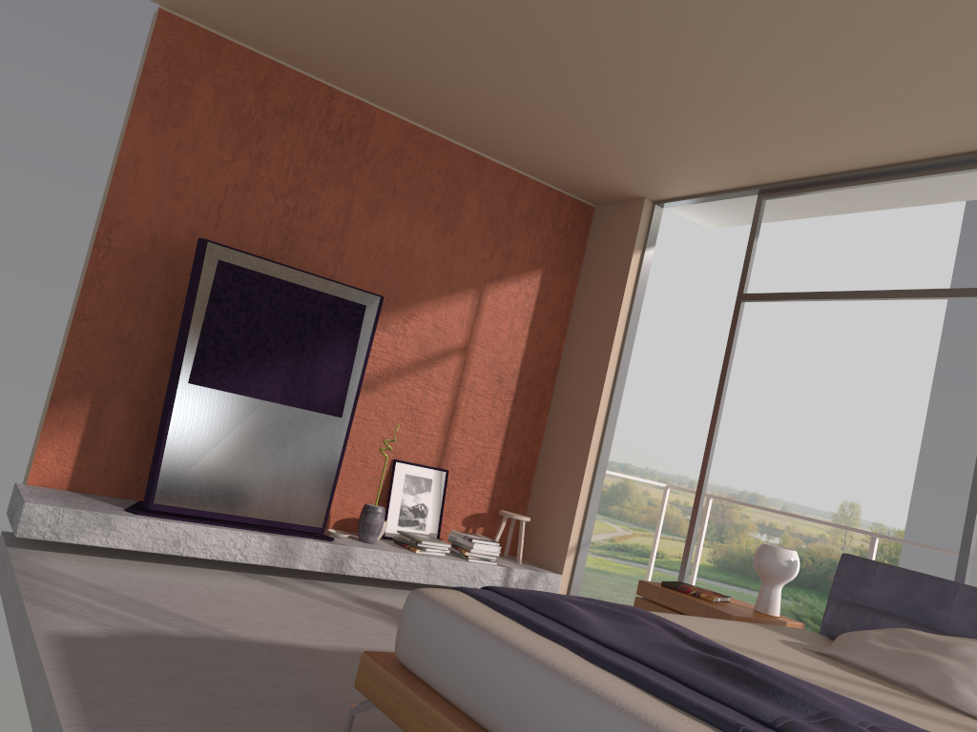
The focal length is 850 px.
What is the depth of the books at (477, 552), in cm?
594.5
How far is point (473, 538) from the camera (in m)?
5.963
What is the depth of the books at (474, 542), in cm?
596.8
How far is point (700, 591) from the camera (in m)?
4.389
